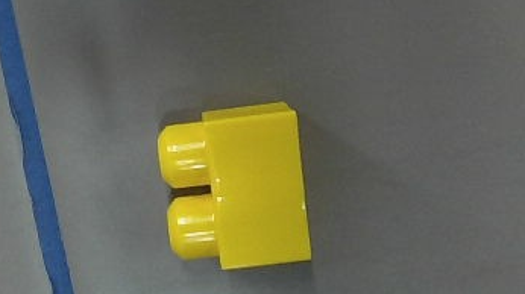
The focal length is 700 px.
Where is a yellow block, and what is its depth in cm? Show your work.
Pixel: (242, 153)
Opposite edges: (225, 110), (242, 267)
Apparent size = √((242 - 225)² + (267 - 110)²) = 158 px
Real size ≈ 6.4 cm
Depth = focal length · real size / apparent size = 700 · 6.4 / 158 = 28.4 cm
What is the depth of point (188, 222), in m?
0.290
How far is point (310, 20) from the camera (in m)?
0.303
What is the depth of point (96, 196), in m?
0.314
